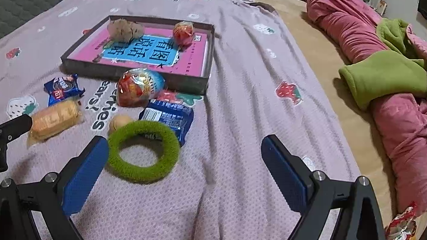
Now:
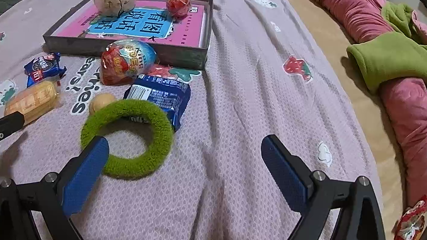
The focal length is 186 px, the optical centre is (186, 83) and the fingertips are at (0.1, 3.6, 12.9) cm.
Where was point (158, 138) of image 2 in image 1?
[168, 151]
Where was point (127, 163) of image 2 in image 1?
[142, 170]
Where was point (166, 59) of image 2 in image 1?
[173, 85]
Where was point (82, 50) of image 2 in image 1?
[98, 73]
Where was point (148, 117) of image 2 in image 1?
[160, 135]
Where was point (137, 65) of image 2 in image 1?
[150, 91]
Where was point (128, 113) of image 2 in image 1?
[143, 131]
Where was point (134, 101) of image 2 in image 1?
[148, 122]
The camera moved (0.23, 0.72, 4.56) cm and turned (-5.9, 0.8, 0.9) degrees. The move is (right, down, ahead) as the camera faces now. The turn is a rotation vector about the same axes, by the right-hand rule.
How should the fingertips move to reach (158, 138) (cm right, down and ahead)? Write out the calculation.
Match in image 1: (168, 151)
Lens distortion: small
Corrected for the turn = (168, 151) rotated by (5.9, -0.8, -0.9) degrees = (167, 130)
Shift in x = 167 - 158 = 9 px, too small to triangulate
Depth ~ 14.5 cm
Right of the camera ~ -2.3 cm
Down from the camera ~ 4.5 cm
From the fingertips = (right, down, depth) - fingertips = (-2.3, 4.5, 14.5) - (0.1, 3.6, 12.9) = (-2.4, 0.9, 1.6) cm
Between the fingers? maybe
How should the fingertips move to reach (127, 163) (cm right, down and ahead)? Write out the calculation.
Match in image 1: (142, 170)
Lens distortion: too large to triangulate
Depth ~ 13.7 cm
Right of the camera ~ -4.8 cm
Down from the camera ~ 6.6 cm
From the fingertips = (right, down, depth) - fingertips = (-4.8, 6.6, 13.7) - (0.1, 3.6, 12.9) = (-4.9, 3.0, 0.8) cm
Between the fingers? no
